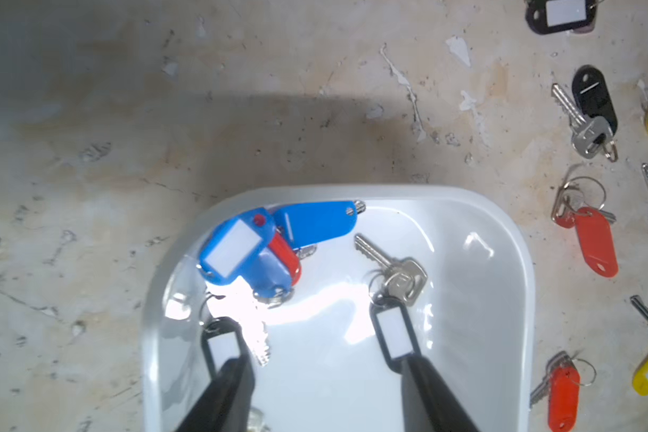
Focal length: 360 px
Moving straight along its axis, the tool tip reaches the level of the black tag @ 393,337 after 9 centimetres.
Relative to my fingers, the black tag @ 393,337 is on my right.
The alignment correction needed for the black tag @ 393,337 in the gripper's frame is 3 centimetres to the right and 9 centimetres down.
